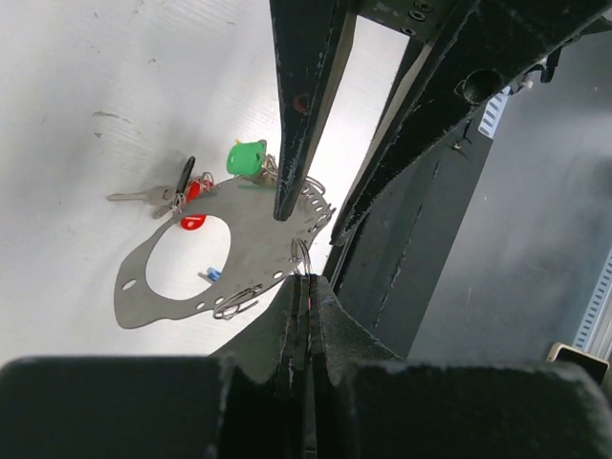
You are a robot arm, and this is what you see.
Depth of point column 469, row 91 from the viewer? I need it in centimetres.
~9.7 cm
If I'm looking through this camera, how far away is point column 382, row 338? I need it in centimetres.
~47.8 cm
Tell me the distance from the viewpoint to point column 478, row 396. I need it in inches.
~1.2 in
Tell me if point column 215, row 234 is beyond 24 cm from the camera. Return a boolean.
true
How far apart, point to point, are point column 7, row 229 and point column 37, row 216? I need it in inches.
~0.9 in
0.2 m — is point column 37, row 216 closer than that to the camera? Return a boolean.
false
